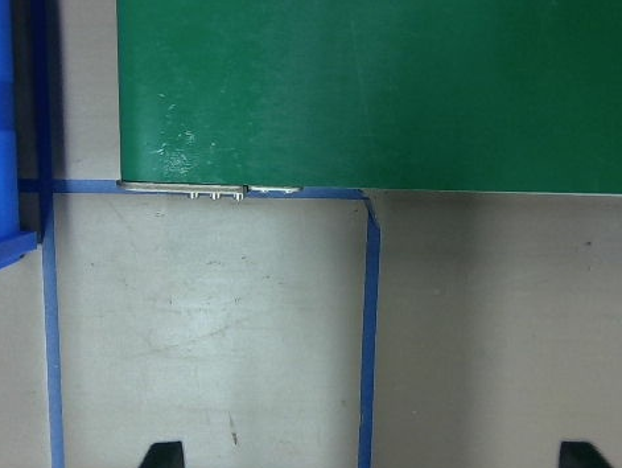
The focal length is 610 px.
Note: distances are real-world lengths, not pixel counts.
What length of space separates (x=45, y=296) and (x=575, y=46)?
0.406 m

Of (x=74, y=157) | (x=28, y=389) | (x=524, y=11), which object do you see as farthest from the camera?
(x=28, y=389)

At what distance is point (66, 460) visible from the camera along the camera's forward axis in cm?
48.9

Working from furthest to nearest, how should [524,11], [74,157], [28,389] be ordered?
1. [28,389]
2. [74,157]
3. [524,11]

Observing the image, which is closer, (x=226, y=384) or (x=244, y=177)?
(x=244, y=177)

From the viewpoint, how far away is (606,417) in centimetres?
47.4

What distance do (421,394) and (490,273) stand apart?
0.109m

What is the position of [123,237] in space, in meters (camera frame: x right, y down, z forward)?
(-0.139, 0.002, 0.459)

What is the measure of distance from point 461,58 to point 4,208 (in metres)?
0.324

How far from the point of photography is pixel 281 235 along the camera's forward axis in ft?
1.497

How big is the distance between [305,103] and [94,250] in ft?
0.668

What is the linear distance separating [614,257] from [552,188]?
122mm

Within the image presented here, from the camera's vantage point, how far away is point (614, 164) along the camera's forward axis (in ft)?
1.216

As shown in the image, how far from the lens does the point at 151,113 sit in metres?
0.373

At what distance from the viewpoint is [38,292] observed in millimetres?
467

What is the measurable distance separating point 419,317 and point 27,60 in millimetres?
340

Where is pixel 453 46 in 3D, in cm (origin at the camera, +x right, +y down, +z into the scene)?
(8.5, -11.2, 36.4)

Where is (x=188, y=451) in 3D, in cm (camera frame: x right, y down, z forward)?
(-9.7, 17.1, 48.6)

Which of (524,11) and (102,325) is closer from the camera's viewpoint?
(524,11)

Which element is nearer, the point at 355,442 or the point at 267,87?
the point at 267,87

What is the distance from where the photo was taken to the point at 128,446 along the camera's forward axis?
19.15 inches

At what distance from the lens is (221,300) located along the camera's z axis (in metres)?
0.465

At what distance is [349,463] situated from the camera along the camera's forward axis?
0.485 meters
